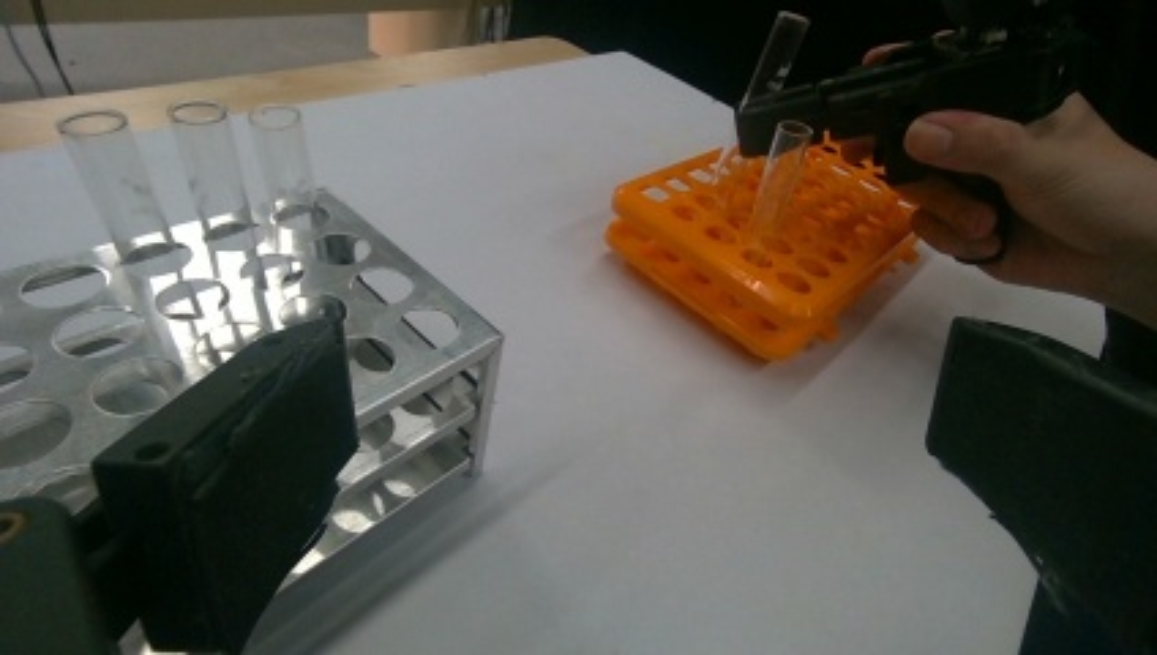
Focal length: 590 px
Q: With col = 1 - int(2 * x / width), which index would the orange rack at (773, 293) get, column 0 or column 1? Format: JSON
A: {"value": "column 0"}
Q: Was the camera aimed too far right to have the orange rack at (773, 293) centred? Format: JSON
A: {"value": "no"}
